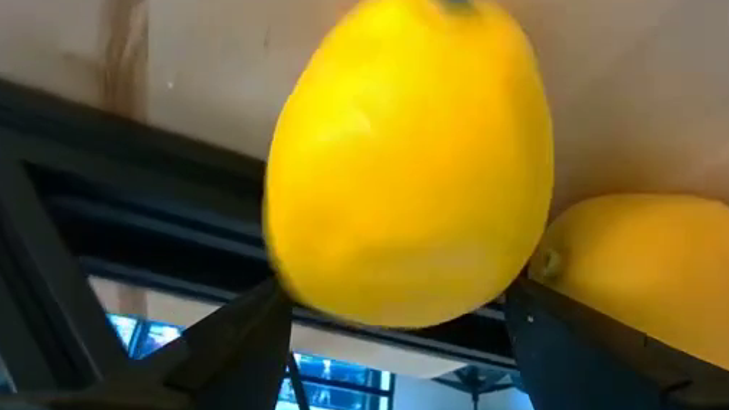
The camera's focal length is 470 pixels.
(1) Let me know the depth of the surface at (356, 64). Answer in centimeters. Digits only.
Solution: 7.4
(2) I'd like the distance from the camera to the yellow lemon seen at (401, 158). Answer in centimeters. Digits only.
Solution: 7.4
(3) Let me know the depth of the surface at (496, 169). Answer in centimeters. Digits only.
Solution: 7.5
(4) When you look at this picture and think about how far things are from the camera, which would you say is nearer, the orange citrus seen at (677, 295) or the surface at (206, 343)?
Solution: surface at (206, 343)
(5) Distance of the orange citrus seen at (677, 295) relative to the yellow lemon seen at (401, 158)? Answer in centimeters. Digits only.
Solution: 7.2
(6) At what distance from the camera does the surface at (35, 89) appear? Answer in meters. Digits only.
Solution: 0.118
